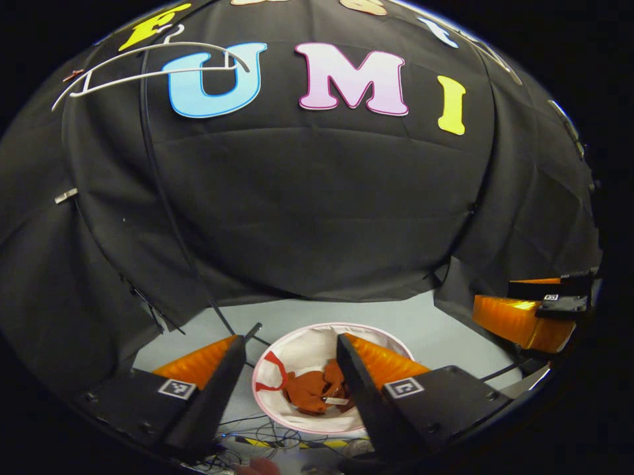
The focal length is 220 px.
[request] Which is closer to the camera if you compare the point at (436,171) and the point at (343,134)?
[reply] the point at (343,134)
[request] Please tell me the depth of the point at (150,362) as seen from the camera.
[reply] 0.701 meters
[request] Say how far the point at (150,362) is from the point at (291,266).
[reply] 1.064 meters
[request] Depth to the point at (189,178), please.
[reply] 0.544 meters
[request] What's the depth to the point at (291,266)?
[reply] 0.851 meters
